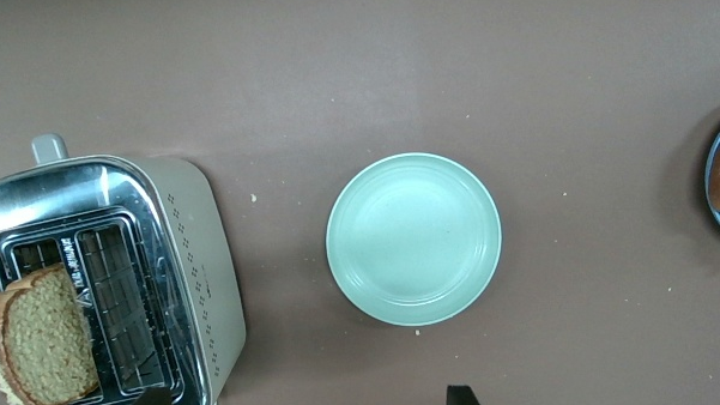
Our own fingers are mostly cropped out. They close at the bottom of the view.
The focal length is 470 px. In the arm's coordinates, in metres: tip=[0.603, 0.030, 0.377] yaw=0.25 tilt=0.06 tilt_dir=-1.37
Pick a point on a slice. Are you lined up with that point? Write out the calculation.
Slice: pixel (34, 339)
Going straight down, the gripper lands at: (332, 228)
Error right in the image ≈ -0.220 m
Error up in the image ≈ -0.049 m
Image right, in the arm's axes = (cos(yaw), sin(yaw)) = (cos(0.25), sin(0.25)) = (0.969, 0.247)
Image up, in the arm's axes = (-sin(yaw), cos(yaw)) = (-0.247, 0.969)
Move = error right * image right + error up * image up = -0.220 * (0.969, 0.247) + (-0.049) * (-0.247, 0.969) = (-0.201, -0.102) m
Target = tip + move = (0.603, 0.030) + (-0.201, -0.102) = (0.402, -0.072) m
Length of the move = sqrt((-0.201)^2 + (-0.102)^2) = 0.225 m
Lined up (within 0.02 m)? 0.225 >= 0.02, so no
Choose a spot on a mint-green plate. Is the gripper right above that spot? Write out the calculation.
Mint-green plate: pixel (415, 229)
Going straight down, the gripper lands at: (332, 228)
Error right in the image ≈ 0.096 m
Error up in the image ≈ -0.006 m
Image right, in the arm's axes = (cos(yaw), sin(yaw)) = (cos(0.25), sin(0.25)) = (0.969, 0.247)
Image up, in the arm's axes = (-sin(yaw), cos(yaw)) = (-0.247, 0.969)
Move = error right * image right + error up * image up = 0.096 * (0.969, 0.247) + (-0.006) * (-0.247, 0.969) = (0.095, 0.018) m
Target = tip + move = (0.603, 0.030) + (0.095, 0.018) = (0.698, 0.048) m
Length of the move = sqrt(0.095^2 + 0.018^2) = 0.097 m
Lined up (within 0.02 m)? 0.097 >= 0.02, so no
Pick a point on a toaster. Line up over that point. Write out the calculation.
Toaster: pixel (133, 225)
Going straight down, the gripper lands at: (332, 228)
Error right in the image ≈ -0.151 m
Error up in the image ≈ 0.031 m
Image right, in the arm's axes = (cos(yaw), sin(yaw)) = (cos(0.25), sin(0.25)) = (0.969, 0.247)
Image up, in the arm's axes = (-sin(yaw), cos(yaw)) = (-0.247, 0.969)
Move = error right * image right + error up * image up = -0.151 * (0.969, 0.247) + 0.031 * (-0.247, 0.969) = (-0.154, -0.007) m
Target = tip + move = (0.603, 0.030) + (-0.154, -0.007) = (0.449, 0.023) m
Length of the move = sqrt((-0.154)^2 + (-0.007)^2) = 0.154 m
Lined up to begin with (within 0.02 m)? 0.154 >= 0.02, so no
